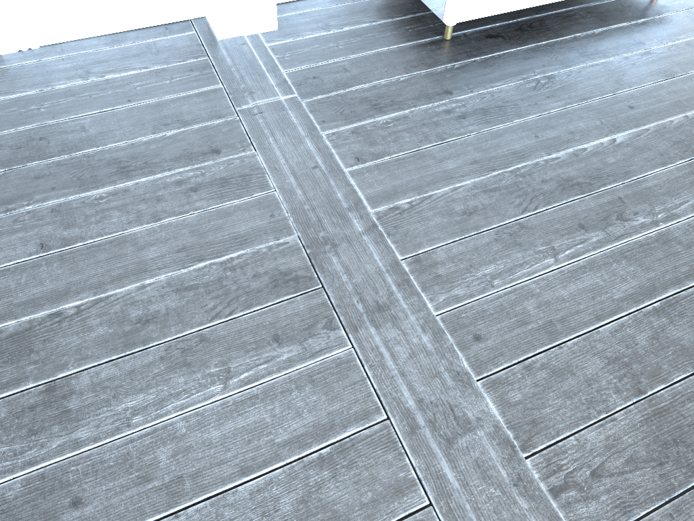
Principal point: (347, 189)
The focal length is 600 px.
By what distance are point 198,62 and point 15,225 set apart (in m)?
0.82

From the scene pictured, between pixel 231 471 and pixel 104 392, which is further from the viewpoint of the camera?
pixel 104 392

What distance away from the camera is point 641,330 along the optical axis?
54.2 inches

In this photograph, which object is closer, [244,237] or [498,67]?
[244,237]

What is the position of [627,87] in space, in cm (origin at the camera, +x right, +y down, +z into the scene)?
(96, -35, 204)

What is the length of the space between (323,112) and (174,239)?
0.64m

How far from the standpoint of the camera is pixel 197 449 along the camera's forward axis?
3.77 feet

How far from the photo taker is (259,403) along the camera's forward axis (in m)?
1.22

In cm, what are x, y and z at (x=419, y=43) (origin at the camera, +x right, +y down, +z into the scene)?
(26, -53, 218)

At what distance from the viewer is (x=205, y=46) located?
211 cm

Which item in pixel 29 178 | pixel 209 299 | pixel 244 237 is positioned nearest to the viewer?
pixel 209 299

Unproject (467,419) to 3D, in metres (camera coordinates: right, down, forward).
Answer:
(0.24, 0.47, 1.21)

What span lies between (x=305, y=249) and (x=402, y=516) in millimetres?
644

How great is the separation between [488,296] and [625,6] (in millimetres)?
1633

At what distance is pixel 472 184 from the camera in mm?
1685

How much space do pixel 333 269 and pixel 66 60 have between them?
125cm

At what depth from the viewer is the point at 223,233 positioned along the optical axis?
5.01 ft

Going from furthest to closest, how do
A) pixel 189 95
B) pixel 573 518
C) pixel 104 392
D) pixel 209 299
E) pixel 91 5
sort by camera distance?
pixel 91 5 → pixel 189 95 → pixel 209 299 → pixel 104 392 → pixel 573 518

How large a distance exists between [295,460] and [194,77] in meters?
1.29

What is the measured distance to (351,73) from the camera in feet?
6.67

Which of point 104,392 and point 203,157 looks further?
point 203,157

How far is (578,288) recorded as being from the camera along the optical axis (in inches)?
57.1

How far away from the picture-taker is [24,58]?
2.02 m
